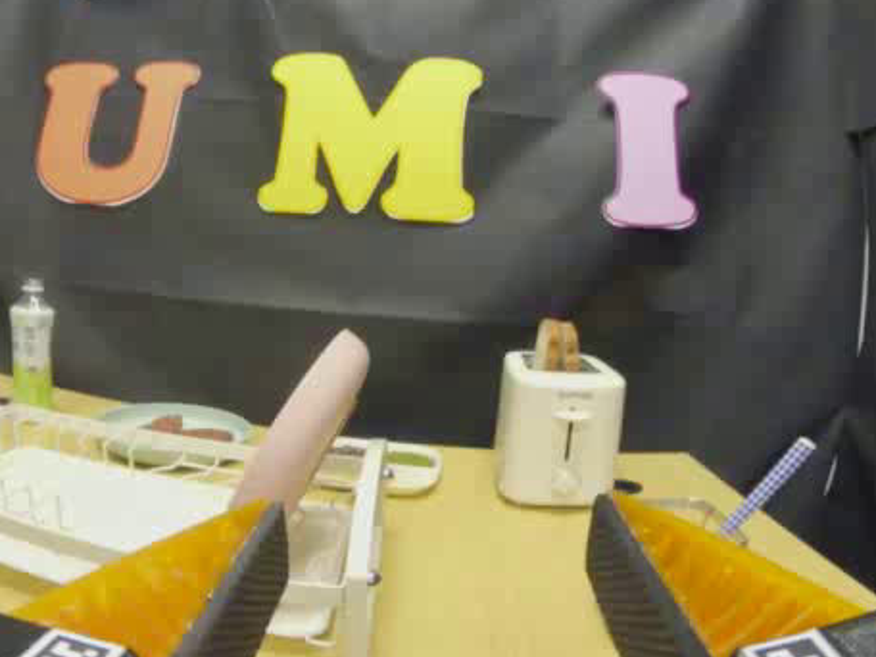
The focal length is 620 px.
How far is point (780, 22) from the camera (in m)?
1.004
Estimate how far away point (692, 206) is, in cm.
99.4
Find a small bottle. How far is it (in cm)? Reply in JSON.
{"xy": [31, 314], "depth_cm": 64.6}
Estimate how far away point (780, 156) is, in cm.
98.7
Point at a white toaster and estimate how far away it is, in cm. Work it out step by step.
Location: (559, 406)
Opposite edges: (496, 425), (619, 435)
Size in pixels = √((619 − 496)² + (435 − 425)²) = 123 px
Actual size ≈ 13.2 cm
Depth = focal length × actual size / size in pixels = 620 × 13.2 / 123 = 66.5 cm
